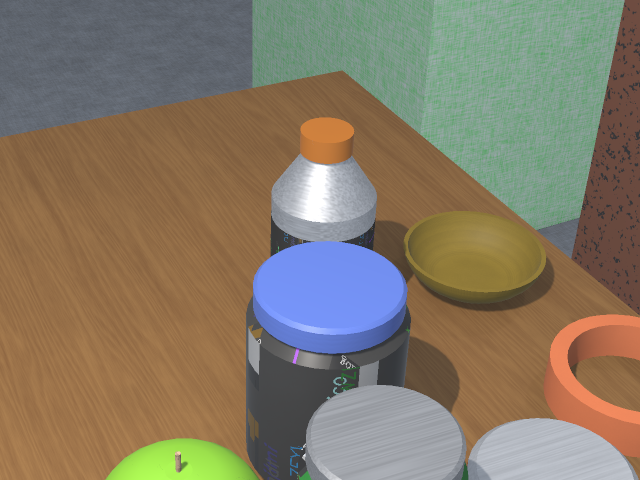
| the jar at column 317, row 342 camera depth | 49.5 cm |
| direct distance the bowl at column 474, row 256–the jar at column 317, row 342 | 26.6 cm |
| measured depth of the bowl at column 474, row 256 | 73.6 cm |
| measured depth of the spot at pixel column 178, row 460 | 46.1 cm |
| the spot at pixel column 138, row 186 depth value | 80.1 cm |
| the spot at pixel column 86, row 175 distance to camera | 81.1 cm |
